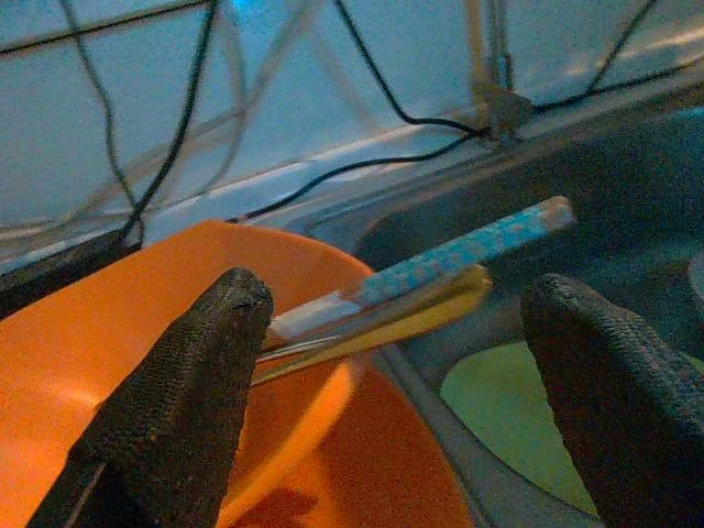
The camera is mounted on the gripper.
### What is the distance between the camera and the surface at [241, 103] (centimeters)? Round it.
about 42 cm

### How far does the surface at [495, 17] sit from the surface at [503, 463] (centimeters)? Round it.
about 40 cm

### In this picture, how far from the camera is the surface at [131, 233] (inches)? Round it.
about 16 in

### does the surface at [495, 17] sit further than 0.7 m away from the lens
no

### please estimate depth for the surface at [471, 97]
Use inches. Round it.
about 19 in

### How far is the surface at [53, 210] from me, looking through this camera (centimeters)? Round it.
about 40 cm

